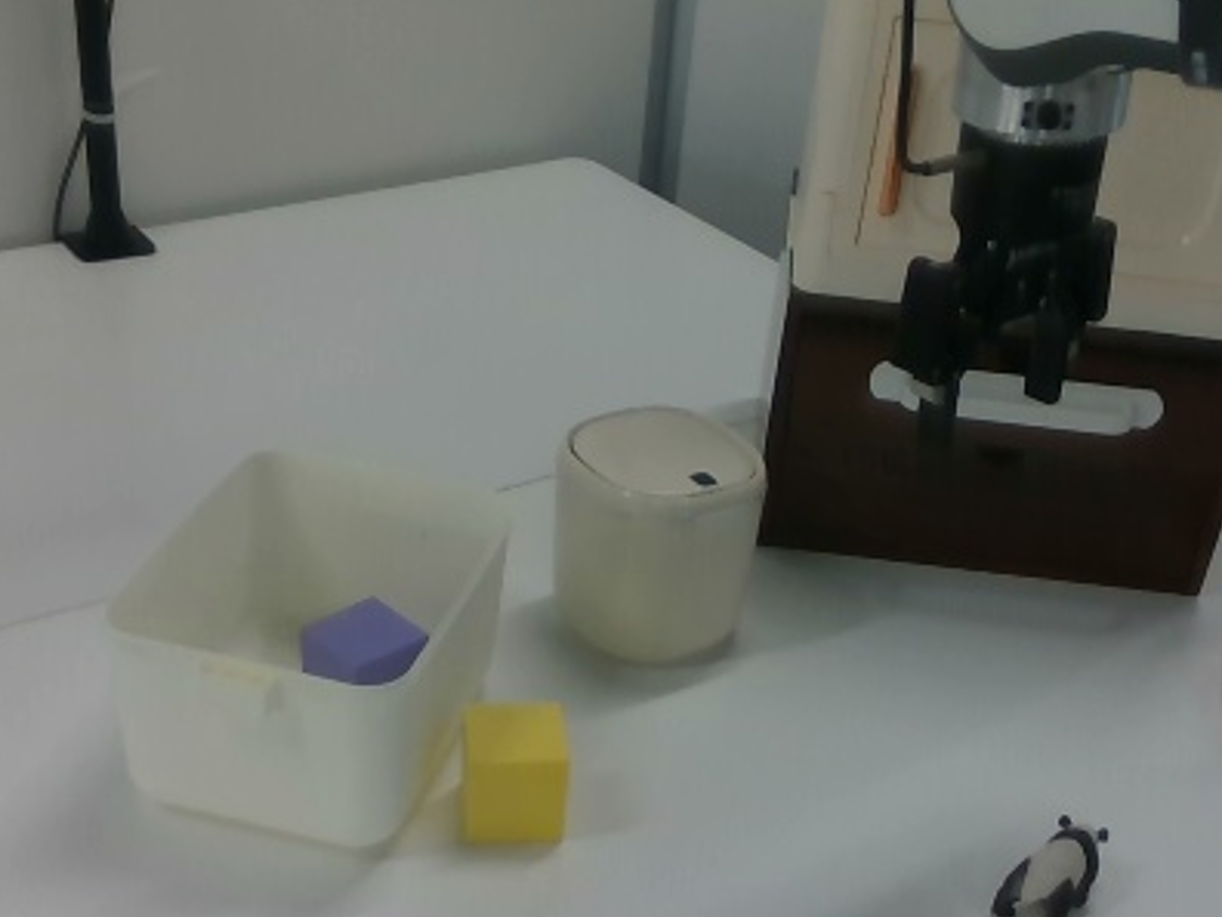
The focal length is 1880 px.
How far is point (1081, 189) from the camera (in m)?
0.947
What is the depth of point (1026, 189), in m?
0.940
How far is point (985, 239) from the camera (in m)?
0.962
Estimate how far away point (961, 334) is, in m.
0.987
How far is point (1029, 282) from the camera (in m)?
0.981
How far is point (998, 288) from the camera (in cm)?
98.1
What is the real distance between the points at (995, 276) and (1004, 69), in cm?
17.8
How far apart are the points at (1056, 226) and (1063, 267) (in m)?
0.047
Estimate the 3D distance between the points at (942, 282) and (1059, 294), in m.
0.092
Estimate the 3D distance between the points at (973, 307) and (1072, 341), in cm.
9.0
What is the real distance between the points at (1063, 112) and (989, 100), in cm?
3.7
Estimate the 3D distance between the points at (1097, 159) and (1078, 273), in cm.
10.7
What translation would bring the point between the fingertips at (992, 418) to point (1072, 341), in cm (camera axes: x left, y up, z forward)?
-4.6, 4.4, 0.6
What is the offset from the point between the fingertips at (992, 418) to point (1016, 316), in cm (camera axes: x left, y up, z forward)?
-0.4, 4.9, -4.4
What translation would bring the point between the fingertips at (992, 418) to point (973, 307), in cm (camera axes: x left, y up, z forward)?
2.0, 5.3, -5.4
